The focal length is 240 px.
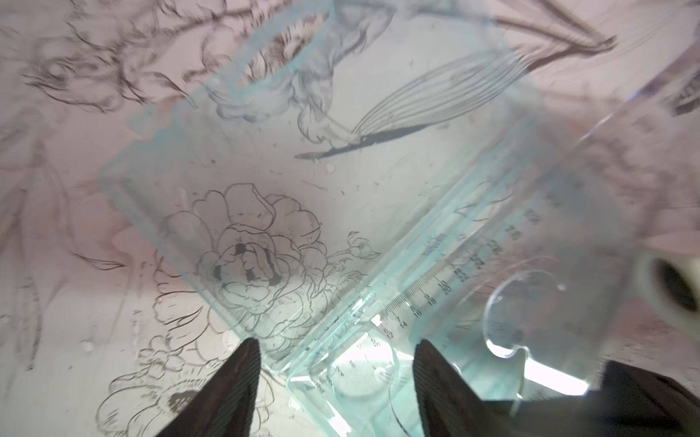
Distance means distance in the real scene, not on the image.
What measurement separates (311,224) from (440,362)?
10.5 centimetres

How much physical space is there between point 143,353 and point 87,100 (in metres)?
0.144

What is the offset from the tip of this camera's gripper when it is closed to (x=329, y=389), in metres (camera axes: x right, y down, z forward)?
(-0.006, 0.058, 0.066)

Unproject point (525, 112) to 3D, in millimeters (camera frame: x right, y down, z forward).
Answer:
(142, -73, 185)

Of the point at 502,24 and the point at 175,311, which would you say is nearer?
the point at 175,311

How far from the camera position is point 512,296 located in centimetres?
18.1

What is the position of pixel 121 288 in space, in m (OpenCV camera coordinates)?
(-0.129, 0.041, 0.145)

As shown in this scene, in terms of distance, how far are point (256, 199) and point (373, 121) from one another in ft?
0.305

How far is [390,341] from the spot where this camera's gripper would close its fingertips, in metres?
0.086

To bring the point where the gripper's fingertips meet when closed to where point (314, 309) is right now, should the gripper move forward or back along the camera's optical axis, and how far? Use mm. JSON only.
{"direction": "forward", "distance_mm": 65}

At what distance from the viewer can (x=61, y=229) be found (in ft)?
0.462

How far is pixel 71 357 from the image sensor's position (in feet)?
0.462

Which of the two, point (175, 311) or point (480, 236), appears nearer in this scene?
point (175, 311)

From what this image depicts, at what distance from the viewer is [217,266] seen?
0.153 meters

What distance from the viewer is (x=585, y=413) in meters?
0.118

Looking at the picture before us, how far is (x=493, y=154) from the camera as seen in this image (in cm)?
18.1

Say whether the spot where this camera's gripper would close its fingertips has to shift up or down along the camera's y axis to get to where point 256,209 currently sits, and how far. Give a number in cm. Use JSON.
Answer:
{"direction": "up", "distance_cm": 5.3}

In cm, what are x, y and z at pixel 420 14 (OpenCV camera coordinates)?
(5.9, -13.4, 17.4)

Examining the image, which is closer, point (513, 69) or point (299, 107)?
point (299, 107)

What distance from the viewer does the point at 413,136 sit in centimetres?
17.2

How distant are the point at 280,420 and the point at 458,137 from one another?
0.217m

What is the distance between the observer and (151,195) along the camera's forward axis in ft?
0.485

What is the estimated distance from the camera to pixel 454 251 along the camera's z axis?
17.5 cm

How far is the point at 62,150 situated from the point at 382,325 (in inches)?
8.63

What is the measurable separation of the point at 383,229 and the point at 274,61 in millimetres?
126
